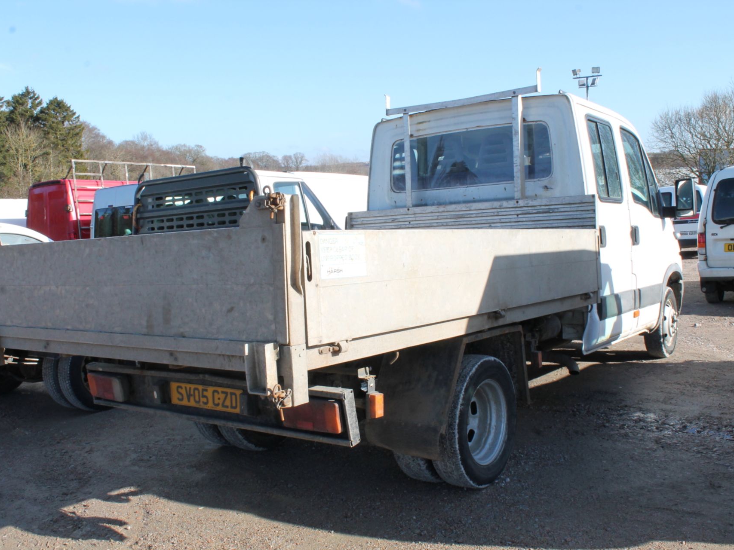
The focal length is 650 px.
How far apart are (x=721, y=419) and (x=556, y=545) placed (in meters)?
2.65

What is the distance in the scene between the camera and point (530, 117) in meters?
5.32

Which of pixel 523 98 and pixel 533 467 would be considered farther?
pixel 523 98

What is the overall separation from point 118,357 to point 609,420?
3.76 metres

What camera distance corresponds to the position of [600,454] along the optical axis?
4.37 meters

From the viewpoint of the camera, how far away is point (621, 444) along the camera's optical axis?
15.0 feet

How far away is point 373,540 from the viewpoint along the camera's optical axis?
3267 mm

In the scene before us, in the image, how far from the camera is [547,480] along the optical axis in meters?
3.96

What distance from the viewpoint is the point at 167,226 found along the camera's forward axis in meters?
4.57

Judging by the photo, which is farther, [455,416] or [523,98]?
[523,98]

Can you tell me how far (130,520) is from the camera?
142 inches

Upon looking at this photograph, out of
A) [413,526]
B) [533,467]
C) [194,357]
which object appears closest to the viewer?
[194,357]

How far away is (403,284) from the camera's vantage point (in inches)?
116

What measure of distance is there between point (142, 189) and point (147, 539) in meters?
2.45

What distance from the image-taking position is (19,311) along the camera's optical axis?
3537 mm

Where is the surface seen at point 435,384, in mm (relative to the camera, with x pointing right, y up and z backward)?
(366, -583, -3479)

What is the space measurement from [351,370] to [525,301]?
1223mm

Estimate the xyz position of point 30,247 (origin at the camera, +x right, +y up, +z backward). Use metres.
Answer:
(-1.81, 0.15, -3.48)

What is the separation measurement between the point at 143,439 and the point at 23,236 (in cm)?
319

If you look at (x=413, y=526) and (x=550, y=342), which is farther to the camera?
(x=550, y=342)

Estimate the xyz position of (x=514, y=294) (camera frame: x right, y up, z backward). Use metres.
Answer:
(0.84, -0.11, -3.75)

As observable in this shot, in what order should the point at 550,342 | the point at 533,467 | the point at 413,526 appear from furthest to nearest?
the point at 550,342
the point at 533,467
the point at 413,526

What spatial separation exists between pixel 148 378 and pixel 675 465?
3245 millimetres
